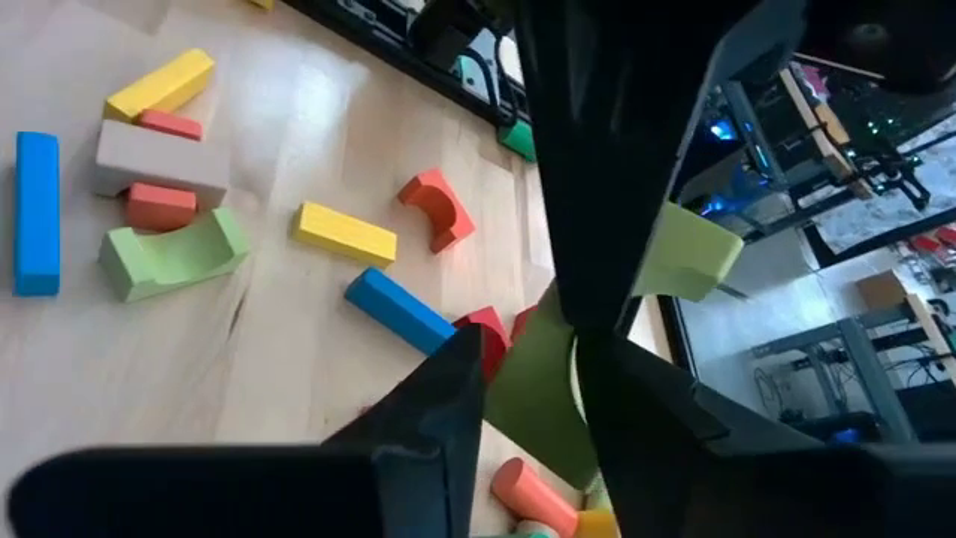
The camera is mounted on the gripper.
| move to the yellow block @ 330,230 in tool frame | left by 10.9 centimeters, down by 3.6 centimeters and forward by 22.1 centimeters |
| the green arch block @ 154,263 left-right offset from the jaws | left by 17.7 centimeters |
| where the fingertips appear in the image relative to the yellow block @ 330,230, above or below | below |
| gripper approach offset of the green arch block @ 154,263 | 13.9 centimeters |
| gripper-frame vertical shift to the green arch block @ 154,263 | down by 3.0 centimeters |
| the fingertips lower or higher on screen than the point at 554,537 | higher |
